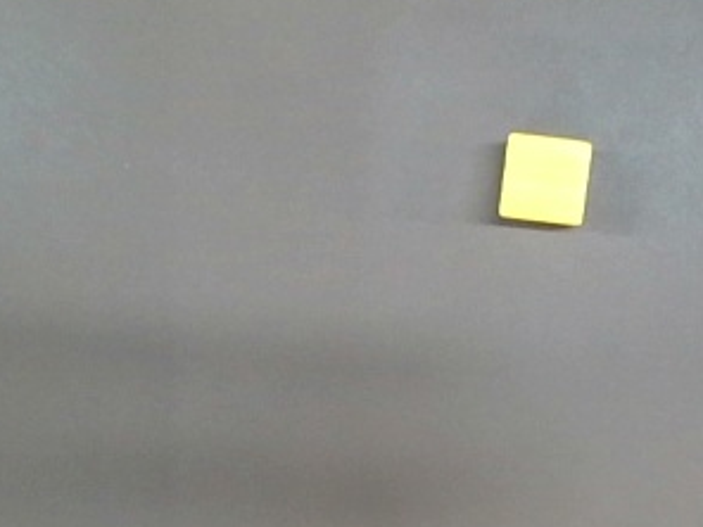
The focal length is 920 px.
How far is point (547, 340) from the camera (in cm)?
60.3
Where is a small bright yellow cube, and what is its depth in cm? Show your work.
Pixel: (542, 191)
Edges: (540, 221), (550, 136)
Apparent span = √((550 - 540)² + (221 - 136)²) = 86 px
Real span ≈ 5.0 cm
Depth = focal length × real span / apparent span = 920 × 5.0 / 86 = 53.5 cm
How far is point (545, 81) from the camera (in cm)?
57.6
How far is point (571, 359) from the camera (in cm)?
60.5
